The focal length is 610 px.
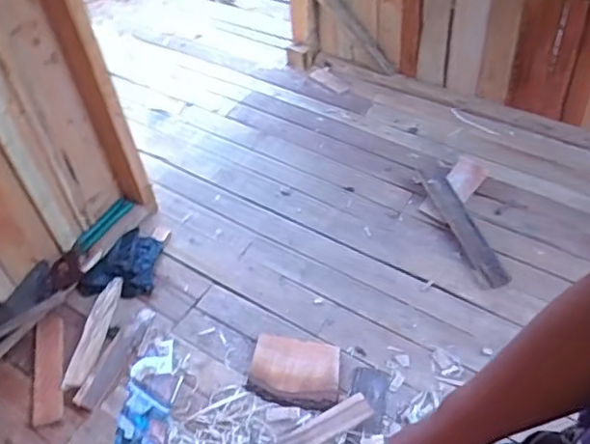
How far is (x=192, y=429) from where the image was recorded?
1.398m

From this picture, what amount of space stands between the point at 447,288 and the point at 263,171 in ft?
2.289

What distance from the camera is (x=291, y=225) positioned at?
69.74 inches

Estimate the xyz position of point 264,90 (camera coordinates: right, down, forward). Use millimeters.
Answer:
(-110, -476, 2206)

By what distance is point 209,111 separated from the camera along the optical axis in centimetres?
214.3

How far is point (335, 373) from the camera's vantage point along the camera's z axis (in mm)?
1449

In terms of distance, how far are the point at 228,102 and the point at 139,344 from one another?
0.973 metres

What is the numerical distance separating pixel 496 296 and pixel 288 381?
57.7 centimetres

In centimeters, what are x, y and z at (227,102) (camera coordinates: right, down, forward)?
(-24.2, -42.3, 217.1)

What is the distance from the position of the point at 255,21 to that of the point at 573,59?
129.4 cm

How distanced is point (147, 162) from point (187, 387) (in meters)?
0.812

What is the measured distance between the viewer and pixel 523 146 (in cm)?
190.2

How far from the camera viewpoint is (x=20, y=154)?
1478 mm

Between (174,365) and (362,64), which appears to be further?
(362,64)

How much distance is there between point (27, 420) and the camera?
143.9cm

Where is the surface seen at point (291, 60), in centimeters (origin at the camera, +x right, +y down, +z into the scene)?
(-1.2, -59.3, 224.3)

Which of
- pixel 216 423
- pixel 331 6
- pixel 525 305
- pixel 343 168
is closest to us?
pixel 216 423

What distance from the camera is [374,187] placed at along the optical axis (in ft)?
6.041

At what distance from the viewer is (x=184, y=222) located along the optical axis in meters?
1.818

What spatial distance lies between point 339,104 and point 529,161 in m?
0.653

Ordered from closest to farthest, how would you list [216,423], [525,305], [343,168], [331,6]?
[216,423], [525,305], [343,168], [331,6]

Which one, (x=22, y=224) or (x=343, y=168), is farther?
(x=343, y=168)

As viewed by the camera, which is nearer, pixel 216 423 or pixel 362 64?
pixel 216 423
